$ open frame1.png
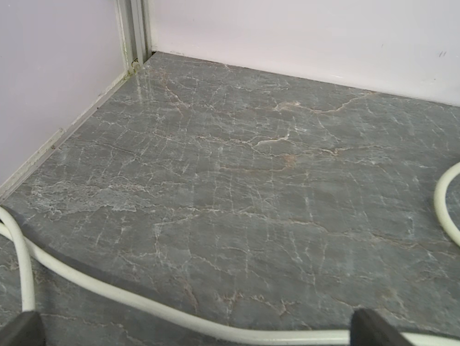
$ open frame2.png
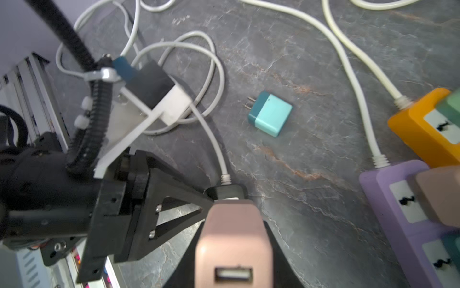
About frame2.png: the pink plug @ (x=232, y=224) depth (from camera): 0.06 m
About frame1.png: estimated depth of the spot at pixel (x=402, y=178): 0.30 m
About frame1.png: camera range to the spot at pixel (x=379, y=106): 0.38 m
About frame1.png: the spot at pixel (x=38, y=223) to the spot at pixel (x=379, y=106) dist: 0.37 m
